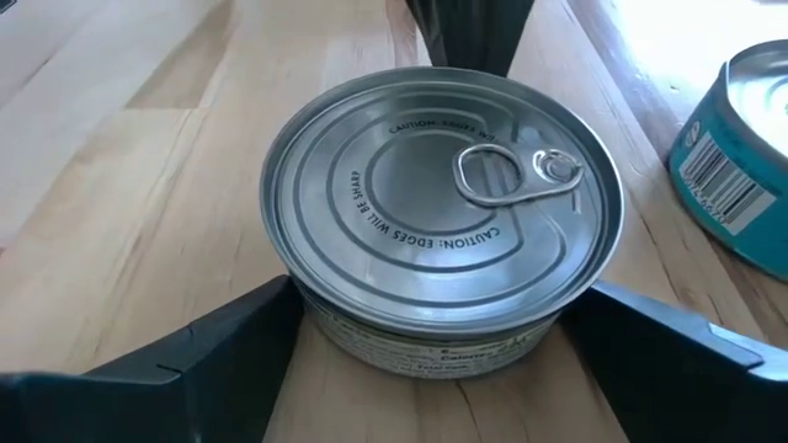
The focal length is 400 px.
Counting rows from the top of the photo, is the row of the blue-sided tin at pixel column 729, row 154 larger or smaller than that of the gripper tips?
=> The row number is smaller for the blue-sided tin at pixel column 729, row 154.
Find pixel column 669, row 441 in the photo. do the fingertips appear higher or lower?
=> In the photo, the fingertips appear higher than pixel column 669, row 441.
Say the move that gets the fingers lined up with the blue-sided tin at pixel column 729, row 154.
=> The move is 82 millimetres to the right and 34 millimetres up.
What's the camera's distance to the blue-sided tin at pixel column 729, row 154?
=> Around 112 millimetres.
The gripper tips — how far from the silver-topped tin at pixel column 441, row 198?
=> Estimated at 32 millimetres.
